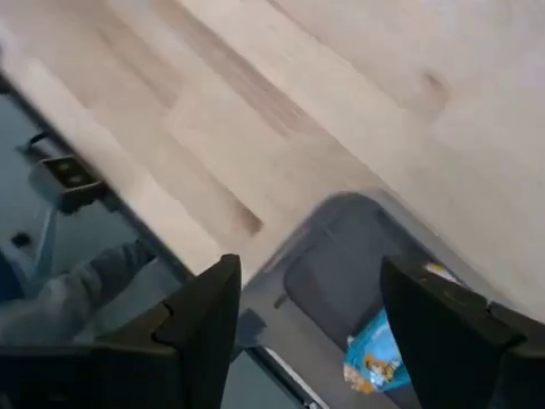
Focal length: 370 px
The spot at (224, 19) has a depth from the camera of 30 centimeters.
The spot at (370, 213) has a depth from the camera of 28 centimeters.
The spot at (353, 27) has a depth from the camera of 26 centimeters.
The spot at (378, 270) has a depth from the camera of 28 centimeters.
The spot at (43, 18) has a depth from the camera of 37 centimeters.
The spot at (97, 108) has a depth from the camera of 36 centimeters.
